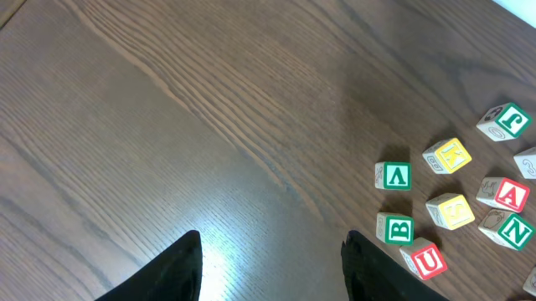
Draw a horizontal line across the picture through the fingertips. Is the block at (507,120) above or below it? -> above
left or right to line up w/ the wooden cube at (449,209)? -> right
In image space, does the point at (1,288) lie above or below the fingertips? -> below
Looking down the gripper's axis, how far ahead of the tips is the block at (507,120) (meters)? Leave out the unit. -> 0.212
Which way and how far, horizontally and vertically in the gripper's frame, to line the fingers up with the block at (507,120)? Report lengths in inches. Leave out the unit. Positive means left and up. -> [-10.3, -1.1]
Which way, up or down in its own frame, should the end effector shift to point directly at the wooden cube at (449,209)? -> down
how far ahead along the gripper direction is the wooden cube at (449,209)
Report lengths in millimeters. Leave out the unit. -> 165
